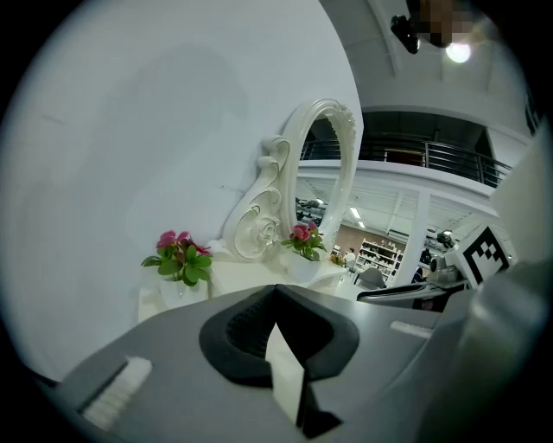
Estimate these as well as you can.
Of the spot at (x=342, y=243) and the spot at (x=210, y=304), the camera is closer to the spot at (x=210, y=304).
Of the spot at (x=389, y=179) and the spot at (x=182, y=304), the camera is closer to the spot at (x=182, y=304).
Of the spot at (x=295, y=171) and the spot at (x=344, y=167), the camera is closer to the spot at (x=295, y=171).
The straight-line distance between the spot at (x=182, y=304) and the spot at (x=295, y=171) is 366 mm.
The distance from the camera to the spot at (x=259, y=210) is 302 mm.
